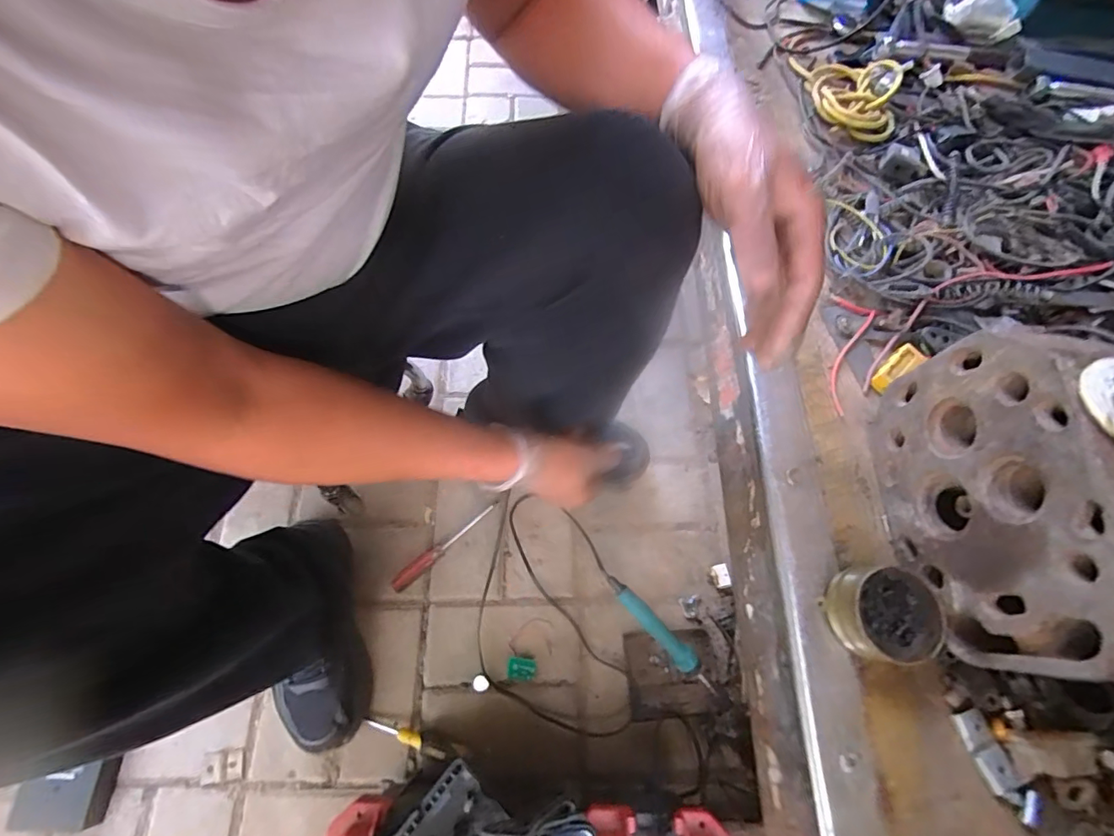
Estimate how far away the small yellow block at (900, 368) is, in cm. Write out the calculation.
Opposite edges: (870, 387), (920, 350)
True size ~ 5.6 cm
Size in the image = sqrt((920 - 870)**2 + (387 - 350)**2) = 62 px
Focal length ~ 490 px
Distance = focal length * true size / size in the image = 490 * 5.6 / 62 = 44.3 cm
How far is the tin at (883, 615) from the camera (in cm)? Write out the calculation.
Opposite edges: (823, 615), (943, 616)
True size ~ 8.7 cm
Size in the image = sqrt((943 - 823)**2 + (616 - 615)**2) = 120 px
Distance = focal length * true size / size in the image = 490 * 8.7 / 120 = 35.5 cm
